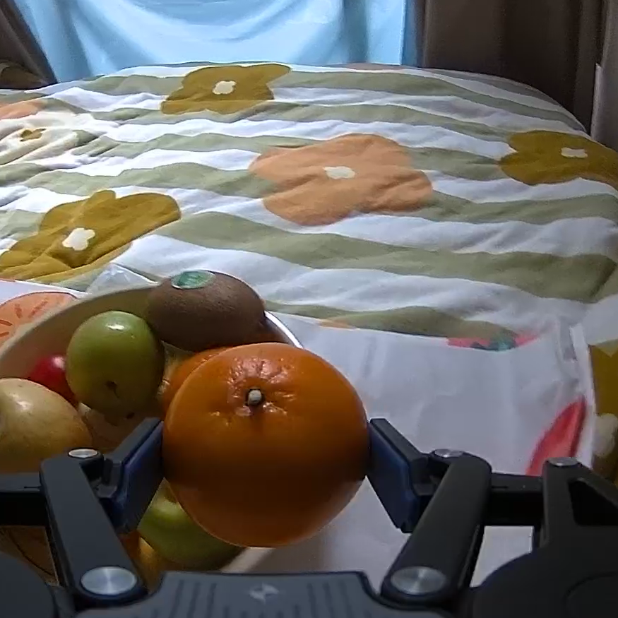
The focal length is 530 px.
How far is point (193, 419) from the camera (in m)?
0.122
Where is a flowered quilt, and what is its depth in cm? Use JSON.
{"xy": [456, 208], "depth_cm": 71.1}
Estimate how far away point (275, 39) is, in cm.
141.1
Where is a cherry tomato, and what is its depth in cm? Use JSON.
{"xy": [48, 371], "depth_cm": 27.9}
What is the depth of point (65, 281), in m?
0.655
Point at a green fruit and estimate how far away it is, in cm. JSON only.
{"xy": [114, 358], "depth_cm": 25.6}
